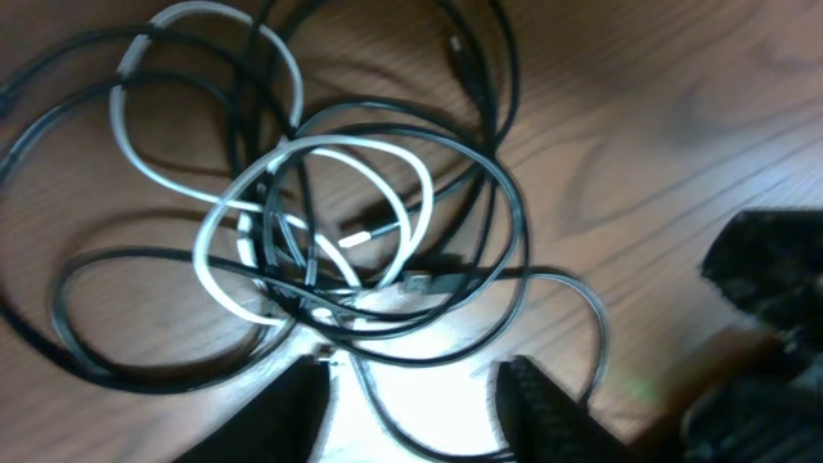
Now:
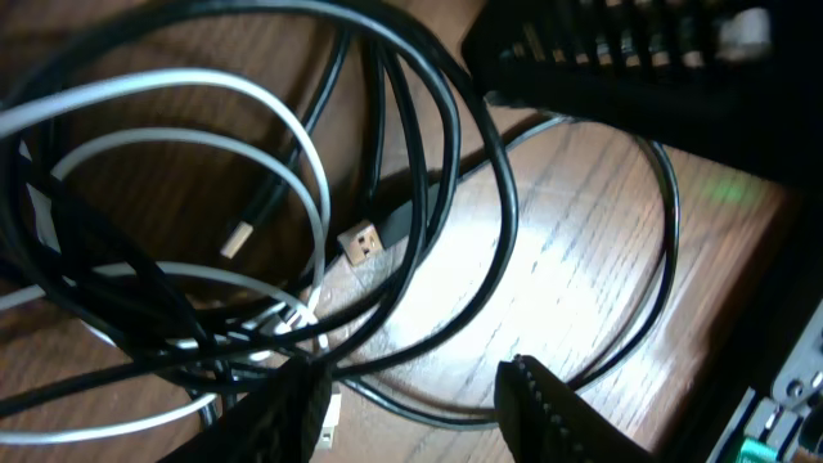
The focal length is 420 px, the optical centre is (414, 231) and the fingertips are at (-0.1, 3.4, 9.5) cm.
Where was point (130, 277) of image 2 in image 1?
[300, 229]
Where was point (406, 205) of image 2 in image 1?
[457, 275]
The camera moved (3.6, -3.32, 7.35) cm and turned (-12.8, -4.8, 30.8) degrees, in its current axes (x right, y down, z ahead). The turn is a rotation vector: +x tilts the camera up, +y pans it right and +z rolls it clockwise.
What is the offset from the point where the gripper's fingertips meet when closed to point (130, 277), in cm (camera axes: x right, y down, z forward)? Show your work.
In image 1: (300, 229)
Lens distortion: small
With the camera's turn undone = (300, 229) rotated by (12.8, 4.8, -30.8) degrees = (325, 189)
Shift in x = 325 - 130 = 195 px
Pixels from centre = 325 - 414 = -89 px
Depth = (focal length · move right - pixels from centre · move ahead) / shift = (420 · 3.6 - (-89) · 7.35) / 195 = (1512 - (-654.15)) / 195 = 2166.15 / 195 = 11.1 cm
Right of the camera = (x - centre x) · depth / focal length = (130 - 414) · 11.1 / 420 = -7.5 cm
Down from the camera = (y - centre y) · depth / focal length = (277 - 231) · 11.1 / 420 = 1.2 cm
From the fingertips = (right, down, depth) - fingertips = (-7.5, 1.2, 11.1) - (-0.1, 3.4, 9.5) = (-7.4, -2.2, 1.6) cm
Would the fingertips close on that exact spot? no
